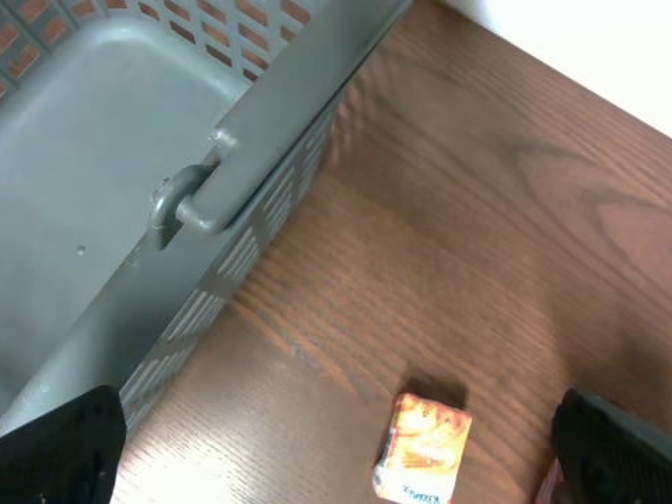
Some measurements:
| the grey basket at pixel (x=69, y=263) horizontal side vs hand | left |
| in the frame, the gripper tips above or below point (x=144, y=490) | above |
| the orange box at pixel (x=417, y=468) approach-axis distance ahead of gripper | 151 mm |
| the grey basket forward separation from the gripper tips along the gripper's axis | 247 mm |
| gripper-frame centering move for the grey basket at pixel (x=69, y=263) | left by 212 mm, then down by 93 mm |
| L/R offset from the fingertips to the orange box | right by 58 mm |
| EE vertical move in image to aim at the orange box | down |
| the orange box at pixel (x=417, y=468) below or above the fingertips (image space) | below |
